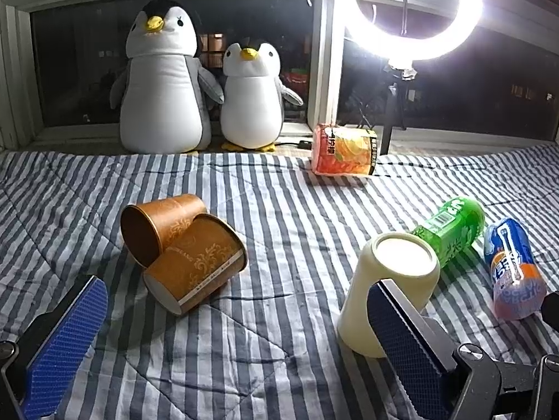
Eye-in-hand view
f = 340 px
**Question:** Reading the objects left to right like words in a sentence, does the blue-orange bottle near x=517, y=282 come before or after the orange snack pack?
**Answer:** After

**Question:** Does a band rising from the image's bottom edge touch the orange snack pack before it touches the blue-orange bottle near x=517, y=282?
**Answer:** No

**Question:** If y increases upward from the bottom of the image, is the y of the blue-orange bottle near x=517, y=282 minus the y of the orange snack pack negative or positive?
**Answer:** Negative

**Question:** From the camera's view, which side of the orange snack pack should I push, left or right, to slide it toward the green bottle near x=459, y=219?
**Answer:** Left

